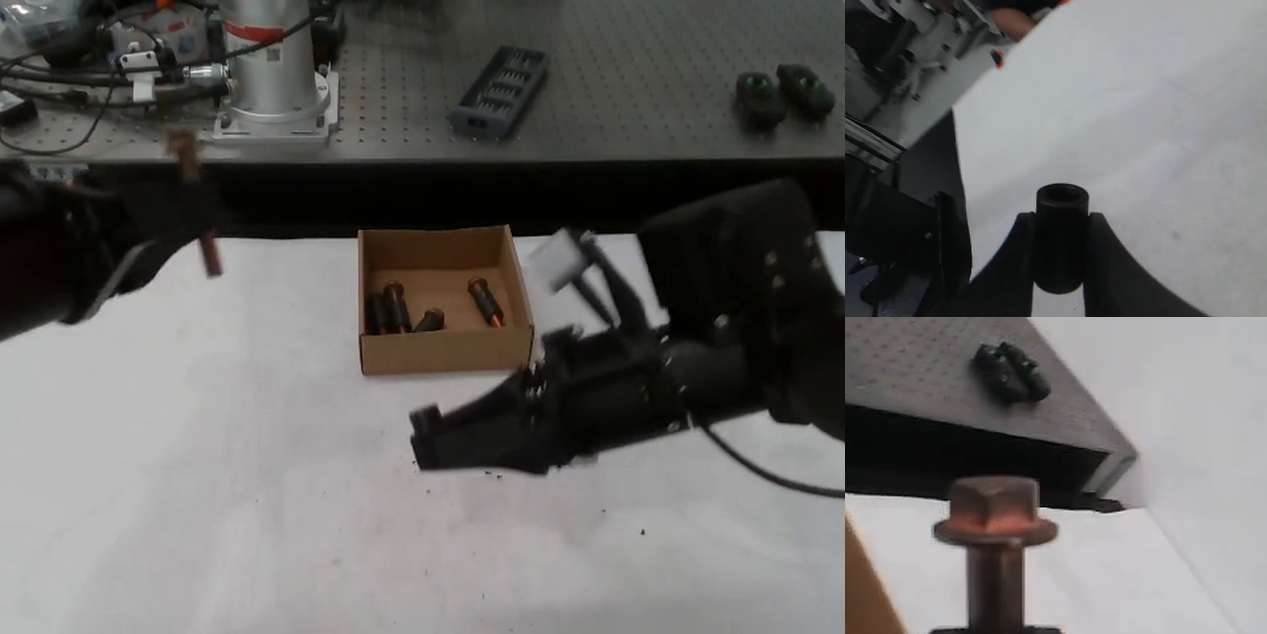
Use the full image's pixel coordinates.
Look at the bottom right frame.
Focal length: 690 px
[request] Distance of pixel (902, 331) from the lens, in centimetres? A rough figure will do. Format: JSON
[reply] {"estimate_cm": 79}
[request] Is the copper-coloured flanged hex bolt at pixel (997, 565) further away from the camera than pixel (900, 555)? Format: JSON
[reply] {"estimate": false}
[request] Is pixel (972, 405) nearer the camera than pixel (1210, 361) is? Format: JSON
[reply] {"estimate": true}
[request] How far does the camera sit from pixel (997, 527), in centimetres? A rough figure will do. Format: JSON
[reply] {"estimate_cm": 10}
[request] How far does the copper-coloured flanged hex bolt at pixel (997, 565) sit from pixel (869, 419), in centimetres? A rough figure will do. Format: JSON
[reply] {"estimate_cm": 56}
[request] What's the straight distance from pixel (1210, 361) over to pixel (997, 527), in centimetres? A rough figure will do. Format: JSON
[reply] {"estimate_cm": 86}
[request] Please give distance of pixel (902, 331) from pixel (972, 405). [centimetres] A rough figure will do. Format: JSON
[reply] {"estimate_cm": 13}
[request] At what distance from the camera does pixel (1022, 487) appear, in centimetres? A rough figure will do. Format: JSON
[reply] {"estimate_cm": 11}
